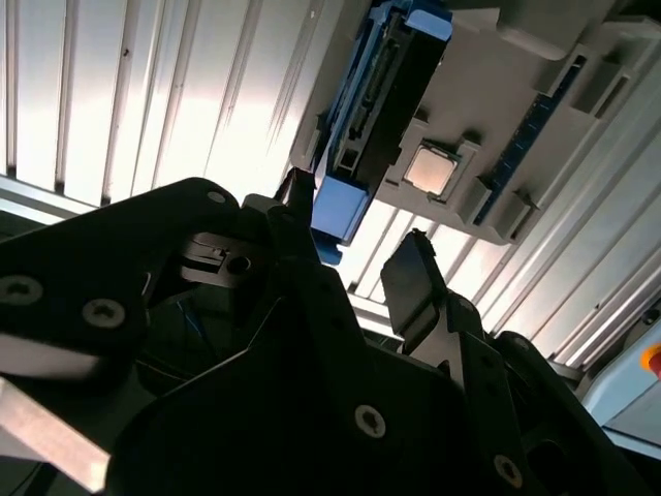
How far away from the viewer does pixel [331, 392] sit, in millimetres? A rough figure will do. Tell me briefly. Depth: 66 mm.
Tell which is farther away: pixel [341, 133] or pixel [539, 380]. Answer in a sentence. I think pixel [341, 133].
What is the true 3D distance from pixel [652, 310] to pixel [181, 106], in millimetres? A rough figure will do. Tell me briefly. Approximately 467 mm.
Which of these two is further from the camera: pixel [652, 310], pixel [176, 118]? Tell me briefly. pixel [652, 310]
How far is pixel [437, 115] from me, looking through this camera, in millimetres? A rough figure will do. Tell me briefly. Around 311 mm.
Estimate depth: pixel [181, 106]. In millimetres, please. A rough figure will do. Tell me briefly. Around 321 mm.
